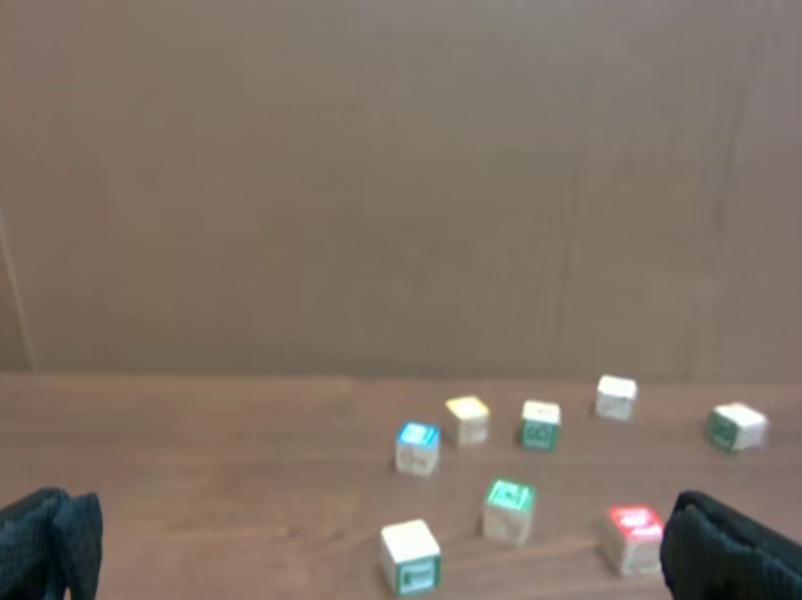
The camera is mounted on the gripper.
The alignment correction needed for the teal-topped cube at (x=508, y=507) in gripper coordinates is 11 cm right and 22 cm down.
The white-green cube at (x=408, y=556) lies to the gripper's right.
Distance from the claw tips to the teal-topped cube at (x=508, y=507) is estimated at 34 cm.
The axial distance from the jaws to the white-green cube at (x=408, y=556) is 19 cm.
